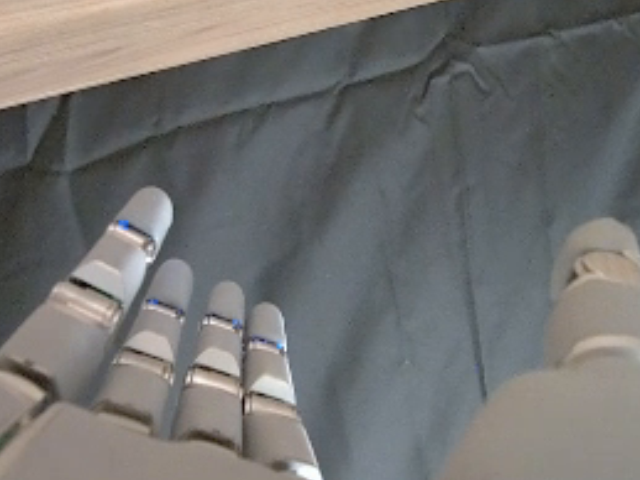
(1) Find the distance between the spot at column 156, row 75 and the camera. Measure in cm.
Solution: Its depth is about 51.7 cm.
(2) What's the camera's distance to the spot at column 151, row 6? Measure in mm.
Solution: Somewhere near 355 mm.
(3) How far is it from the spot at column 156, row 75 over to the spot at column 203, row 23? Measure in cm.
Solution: About 11.4 cm apart.
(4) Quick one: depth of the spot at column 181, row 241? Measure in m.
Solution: Maybe 0.532 m.
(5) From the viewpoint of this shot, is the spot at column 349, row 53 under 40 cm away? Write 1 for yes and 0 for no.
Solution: 0
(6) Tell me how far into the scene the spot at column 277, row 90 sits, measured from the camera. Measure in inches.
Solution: Roughly 21.8 in from the viewpoint.
